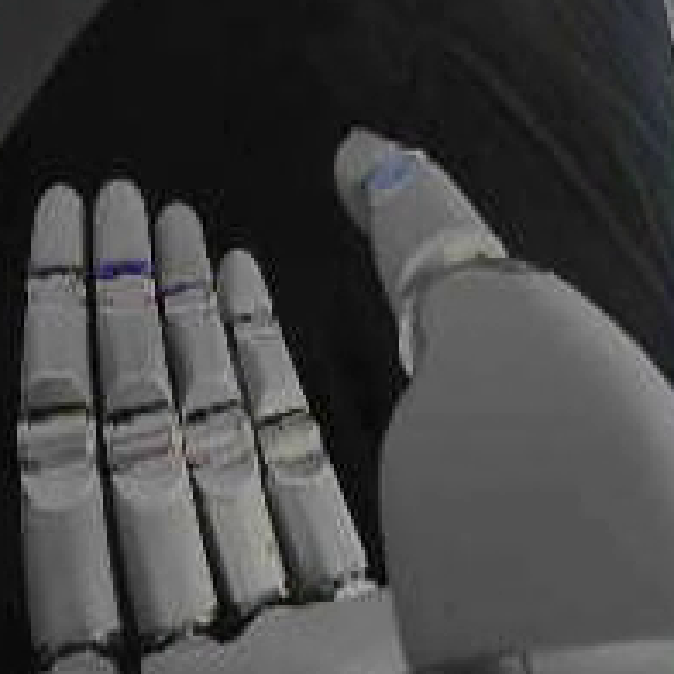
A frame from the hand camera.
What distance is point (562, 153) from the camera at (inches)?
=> About 42.3 in
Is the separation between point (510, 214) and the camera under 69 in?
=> Yes
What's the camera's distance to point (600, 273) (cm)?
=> About 105.0 cm
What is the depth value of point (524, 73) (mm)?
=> About 1062 mm
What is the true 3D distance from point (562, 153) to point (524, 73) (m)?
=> About 0.195 m
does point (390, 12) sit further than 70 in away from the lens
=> No
